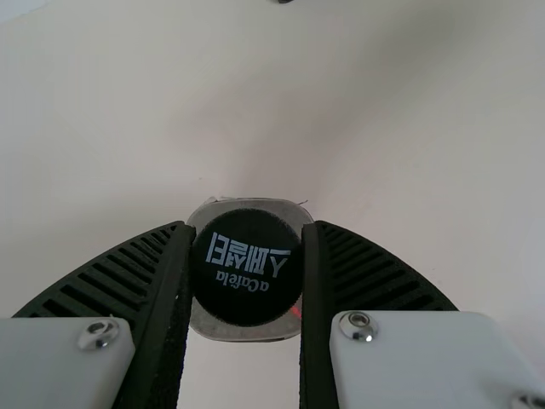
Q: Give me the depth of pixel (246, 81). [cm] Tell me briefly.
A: Close to 31.8 cm.
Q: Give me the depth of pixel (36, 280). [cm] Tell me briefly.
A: Close to 26.6 cm.
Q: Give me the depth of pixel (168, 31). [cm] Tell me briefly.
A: Close to 32.9 cm.
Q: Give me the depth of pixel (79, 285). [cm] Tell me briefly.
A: Close to 8.4 cm.
